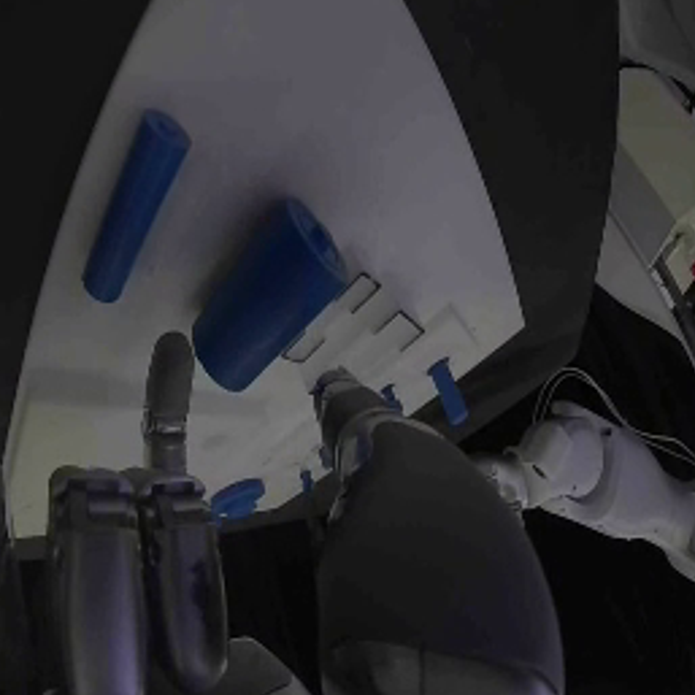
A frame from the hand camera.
Distance of point column 301, row 31 from the lens? Tell me briefly. -> 9.0 cm, roughly.
Distance to point column 474, row 117 exceeds distance to point column 171, row 271 by how much? Answer in a sentence. -> It's 3.0 cm farther away.
Is point column 198, row 79 further back in the scene than point column 425, row 71? Reply YES or NO. -> NO
What's the camera's distance to point column 480, row 82? Tell me briefly. -> Maybe 13.9 cm.
I'm wondering how far point column 198, row 79 is from point column 425, row 71. Tell me briefly. -> Just about 7.9 cm.
Tell me how far into the scene point column 404, row 141 sits, measured from the camera. Tell me briefly. -> Looks like 13.9 cm.
What's the distance between point column 171, row 271 and point column 480, row 82? Tell me briefly. -> 13.7 cm or so.
